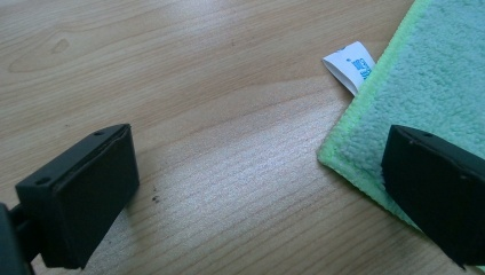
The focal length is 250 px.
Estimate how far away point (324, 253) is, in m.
0.09
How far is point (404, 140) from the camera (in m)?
0.08
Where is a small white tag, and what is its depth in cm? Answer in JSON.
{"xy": [349, 63], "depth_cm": 11.7}
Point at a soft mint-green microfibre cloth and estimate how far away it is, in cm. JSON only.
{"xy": [421, 93], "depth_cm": 10.1}
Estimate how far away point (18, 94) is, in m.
0.11
